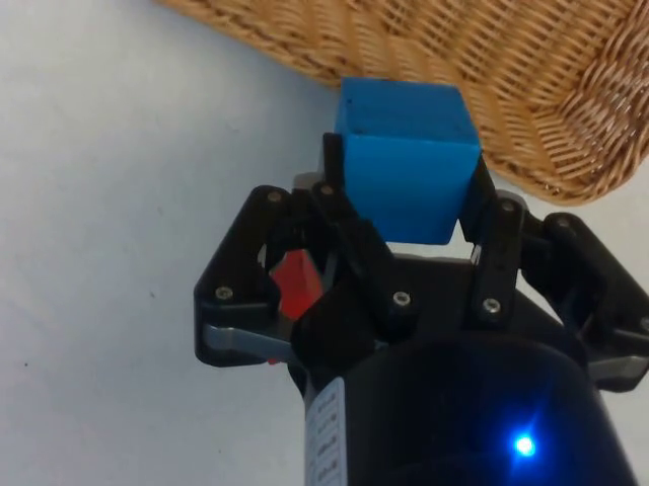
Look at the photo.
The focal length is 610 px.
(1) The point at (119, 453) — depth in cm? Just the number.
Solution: 51.8
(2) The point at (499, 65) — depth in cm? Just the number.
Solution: 34.5
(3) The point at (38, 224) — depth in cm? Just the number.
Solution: 38.7
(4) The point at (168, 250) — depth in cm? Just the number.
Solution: 40.9
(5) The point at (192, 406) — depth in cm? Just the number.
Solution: 49.6
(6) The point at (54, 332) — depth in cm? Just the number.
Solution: 43.8
